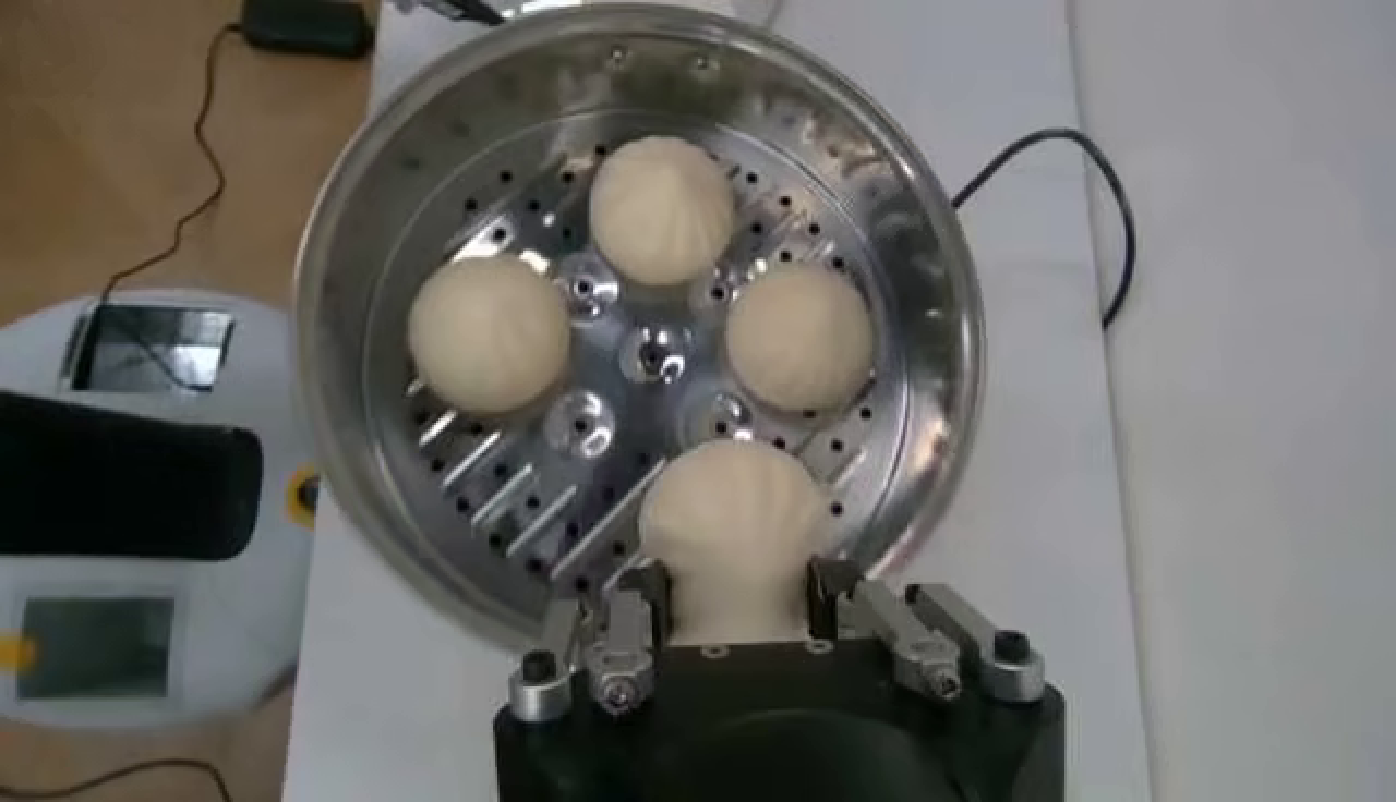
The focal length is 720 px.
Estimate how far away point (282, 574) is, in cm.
92.7
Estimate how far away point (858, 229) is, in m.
0.39
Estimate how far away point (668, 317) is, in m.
0.38
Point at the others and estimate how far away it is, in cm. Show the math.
Pixel: (487, 338)
Edges: (411, 346), (568, 323)
Apparent size = sqrt((568 - 411)^2 + (346 - 323)^2) = 159 px
Actual size ≈ 7.3 cm
Depth = focal length * actual size / apparent size = 720 * 7.3 / 159 = 33.1 cm
